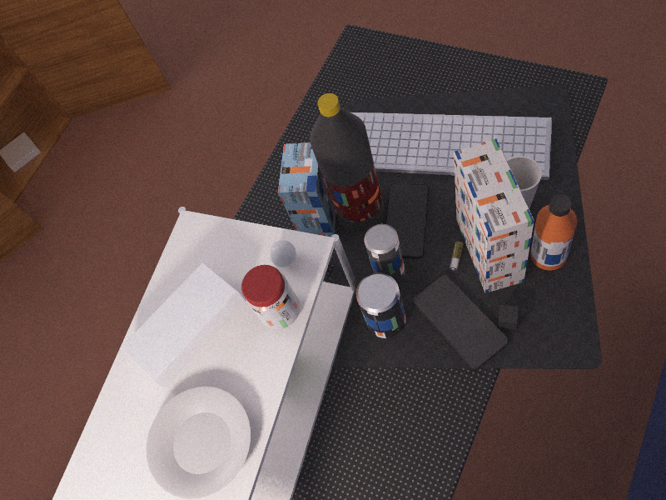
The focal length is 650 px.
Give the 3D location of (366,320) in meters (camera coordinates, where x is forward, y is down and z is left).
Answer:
(1.027, 0.112, -0.054)

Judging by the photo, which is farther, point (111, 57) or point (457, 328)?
point (111, 57)

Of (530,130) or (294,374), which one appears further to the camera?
(530,130)

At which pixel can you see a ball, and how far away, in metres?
[282,253], 0.914 metres

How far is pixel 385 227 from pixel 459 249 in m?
0.167

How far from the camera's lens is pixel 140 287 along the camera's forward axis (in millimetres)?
2098

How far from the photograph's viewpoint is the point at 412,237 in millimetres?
1138

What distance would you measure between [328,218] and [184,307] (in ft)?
1.096

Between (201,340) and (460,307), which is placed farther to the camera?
(460,307)

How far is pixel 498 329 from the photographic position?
1034 mm

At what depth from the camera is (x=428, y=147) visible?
1212mm

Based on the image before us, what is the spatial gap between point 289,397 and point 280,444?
0.247 ft

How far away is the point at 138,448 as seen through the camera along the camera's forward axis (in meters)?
0.862

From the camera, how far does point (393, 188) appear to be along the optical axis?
1.192 m

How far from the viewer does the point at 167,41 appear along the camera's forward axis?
260.9 cm

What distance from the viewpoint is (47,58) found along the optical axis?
88.19 inches

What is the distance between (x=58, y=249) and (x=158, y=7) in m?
1.147

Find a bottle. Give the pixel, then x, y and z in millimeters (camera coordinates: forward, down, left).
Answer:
[554, 233], at (968, -24, -331)

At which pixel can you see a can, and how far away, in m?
(385, 252), 0.997 m

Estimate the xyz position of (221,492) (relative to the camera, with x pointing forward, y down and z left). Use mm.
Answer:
(816, 305, 141)
